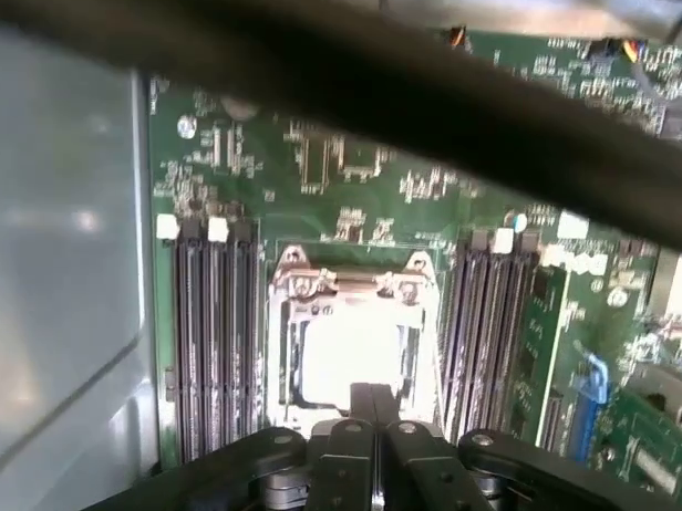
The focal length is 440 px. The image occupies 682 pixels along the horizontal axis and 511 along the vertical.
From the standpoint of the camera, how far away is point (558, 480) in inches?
3.45

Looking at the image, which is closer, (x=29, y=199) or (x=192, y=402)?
(x=29, y=199)

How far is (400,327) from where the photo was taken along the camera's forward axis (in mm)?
194

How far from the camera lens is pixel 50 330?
12.8 cm

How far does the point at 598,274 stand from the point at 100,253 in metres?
0.207

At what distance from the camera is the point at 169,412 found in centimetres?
20.6

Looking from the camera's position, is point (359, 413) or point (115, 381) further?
point (115, 381)

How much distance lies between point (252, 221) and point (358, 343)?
0.229 ft

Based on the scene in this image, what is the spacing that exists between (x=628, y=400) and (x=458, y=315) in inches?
3.00

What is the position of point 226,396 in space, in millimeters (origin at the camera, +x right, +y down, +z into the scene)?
(-53, 66, 202)

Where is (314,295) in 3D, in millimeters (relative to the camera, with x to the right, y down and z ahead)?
(-11, 18, 189)

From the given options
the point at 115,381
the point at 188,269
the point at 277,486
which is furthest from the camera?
the point at 188,269

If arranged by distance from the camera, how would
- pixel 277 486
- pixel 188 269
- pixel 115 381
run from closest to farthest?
pixel 277 486
pixel 115 381
pixel 188 269

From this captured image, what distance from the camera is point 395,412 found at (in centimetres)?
13.0

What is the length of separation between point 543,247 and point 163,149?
162 millimetres

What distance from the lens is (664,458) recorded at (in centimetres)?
16.0

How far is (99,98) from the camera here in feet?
0.491

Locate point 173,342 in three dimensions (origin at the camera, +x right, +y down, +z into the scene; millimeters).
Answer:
(-76, 40, 197)

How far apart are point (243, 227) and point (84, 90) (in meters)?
0.069

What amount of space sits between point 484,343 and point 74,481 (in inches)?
6.76

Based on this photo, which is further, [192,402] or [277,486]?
[192,402]

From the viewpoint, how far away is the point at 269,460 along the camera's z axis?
0.316 feet

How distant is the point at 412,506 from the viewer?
0.288 ft
